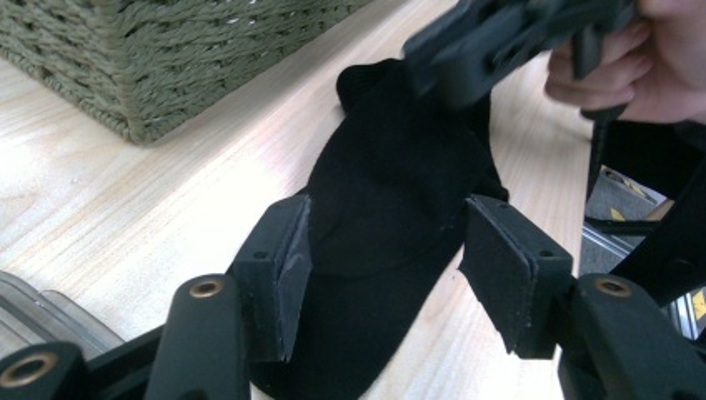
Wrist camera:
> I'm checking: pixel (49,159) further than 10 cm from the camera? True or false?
True
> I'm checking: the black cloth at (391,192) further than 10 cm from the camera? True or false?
True
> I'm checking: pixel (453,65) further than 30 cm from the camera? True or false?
False
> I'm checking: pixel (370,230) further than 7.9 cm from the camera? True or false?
True
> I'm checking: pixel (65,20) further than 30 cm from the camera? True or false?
False
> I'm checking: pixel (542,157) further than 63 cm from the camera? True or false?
False
